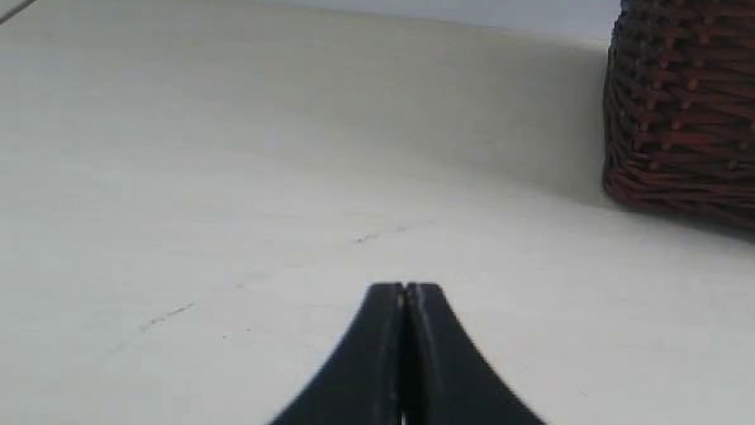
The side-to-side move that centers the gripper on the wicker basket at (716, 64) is 7.3 in to the right.
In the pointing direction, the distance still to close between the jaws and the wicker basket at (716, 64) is 10.6 in.
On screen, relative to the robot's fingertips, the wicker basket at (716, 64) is higher.
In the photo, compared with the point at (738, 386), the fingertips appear higher.
